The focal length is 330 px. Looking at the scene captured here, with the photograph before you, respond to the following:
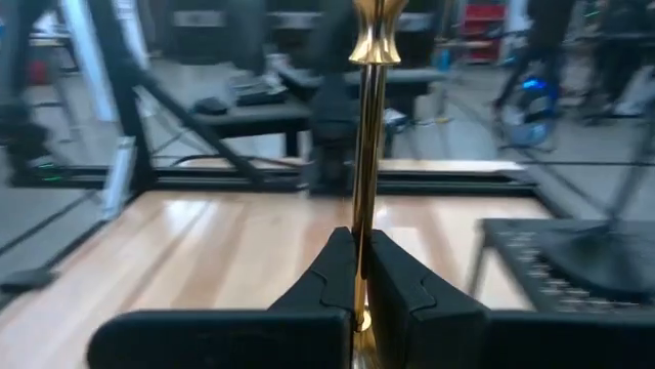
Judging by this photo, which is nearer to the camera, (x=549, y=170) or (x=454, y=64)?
(x=549, y=170)

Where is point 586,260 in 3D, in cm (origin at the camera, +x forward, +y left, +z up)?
(21.0, -16.5, -4.8)

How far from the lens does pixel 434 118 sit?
3.90 metres

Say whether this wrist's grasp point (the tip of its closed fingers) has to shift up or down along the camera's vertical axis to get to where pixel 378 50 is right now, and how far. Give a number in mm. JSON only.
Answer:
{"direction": "up", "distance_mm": 53}

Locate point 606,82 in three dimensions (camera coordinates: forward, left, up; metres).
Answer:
(3.610, -3.057, 1.128)

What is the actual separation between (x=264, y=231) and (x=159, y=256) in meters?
0.14

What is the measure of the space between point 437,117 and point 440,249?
376.1 centimetres

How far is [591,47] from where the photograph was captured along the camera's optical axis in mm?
3592

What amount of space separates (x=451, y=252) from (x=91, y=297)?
0.45m

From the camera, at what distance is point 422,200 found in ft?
1.91

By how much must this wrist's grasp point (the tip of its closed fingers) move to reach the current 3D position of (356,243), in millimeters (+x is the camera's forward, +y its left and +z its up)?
(-15, 2, 2)

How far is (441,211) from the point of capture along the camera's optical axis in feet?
1.81

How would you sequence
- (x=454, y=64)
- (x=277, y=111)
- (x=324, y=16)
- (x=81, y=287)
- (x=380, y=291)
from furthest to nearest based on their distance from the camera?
(x=454, y=64)
(x=277, y=111)
(x=81, y=287)
(x=324, y=16)
(x=380, y=291)

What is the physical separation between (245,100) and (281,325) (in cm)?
97.3

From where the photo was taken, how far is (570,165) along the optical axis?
272.7 centimetres

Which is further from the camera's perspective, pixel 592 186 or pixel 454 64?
pixel 454 64

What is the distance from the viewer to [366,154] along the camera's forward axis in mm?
95

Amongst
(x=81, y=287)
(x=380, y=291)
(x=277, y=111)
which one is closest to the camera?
(x=380, y=291)

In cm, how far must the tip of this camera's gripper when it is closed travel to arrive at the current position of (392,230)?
40.6

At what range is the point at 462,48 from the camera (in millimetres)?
4739

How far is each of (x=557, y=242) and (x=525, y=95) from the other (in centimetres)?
362.8

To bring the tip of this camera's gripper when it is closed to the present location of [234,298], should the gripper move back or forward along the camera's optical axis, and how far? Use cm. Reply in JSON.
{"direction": "forward", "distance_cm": 26.9}

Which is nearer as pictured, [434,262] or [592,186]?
[434,262]

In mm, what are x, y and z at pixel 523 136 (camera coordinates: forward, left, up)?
(3130, -1859, 462)

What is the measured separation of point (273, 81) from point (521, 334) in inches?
44.50

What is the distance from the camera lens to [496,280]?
0.40 metres

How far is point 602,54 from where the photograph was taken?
11.673 ft
